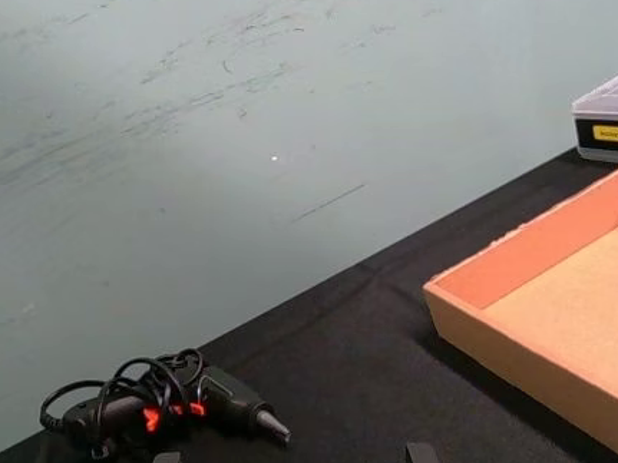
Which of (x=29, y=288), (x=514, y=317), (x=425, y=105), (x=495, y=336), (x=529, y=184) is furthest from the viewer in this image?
(x=425, y=105)

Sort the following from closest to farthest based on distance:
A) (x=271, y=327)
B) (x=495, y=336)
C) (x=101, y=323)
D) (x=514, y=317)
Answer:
(x=495, y=336) → (x=514, y=317) → (x=271, y=327) → (x=101, y=323)

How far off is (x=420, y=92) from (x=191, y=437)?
578 millimetres

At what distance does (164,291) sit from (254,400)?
1.355 ft

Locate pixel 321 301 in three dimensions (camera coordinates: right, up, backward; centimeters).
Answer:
(1.0, -5.7, -45.8)

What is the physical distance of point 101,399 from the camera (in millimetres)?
353

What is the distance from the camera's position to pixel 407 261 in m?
0.468

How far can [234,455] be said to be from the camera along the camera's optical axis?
33.5 cm

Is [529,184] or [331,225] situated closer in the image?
[529,184]

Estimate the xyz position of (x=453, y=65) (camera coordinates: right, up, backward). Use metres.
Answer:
(0.196, 0.226, -0.788)

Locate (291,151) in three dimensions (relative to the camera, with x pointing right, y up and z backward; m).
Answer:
(-0.023, 0.104, -0.738)

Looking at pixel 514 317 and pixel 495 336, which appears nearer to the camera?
pixel 495 336

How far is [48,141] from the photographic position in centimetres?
62.9

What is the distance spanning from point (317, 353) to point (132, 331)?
41.1cm

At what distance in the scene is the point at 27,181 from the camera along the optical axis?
632 mm

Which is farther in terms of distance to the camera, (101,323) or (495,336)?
(101,323)

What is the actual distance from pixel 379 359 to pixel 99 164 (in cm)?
44.0

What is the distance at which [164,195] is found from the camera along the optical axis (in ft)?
2.275

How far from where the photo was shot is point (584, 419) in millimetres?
268

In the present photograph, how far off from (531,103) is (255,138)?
0.422 m

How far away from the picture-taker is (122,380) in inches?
14.57

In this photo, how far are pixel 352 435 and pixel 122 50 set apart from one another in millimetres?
505

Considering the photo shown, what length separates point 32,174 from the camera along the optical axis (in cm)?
63.2
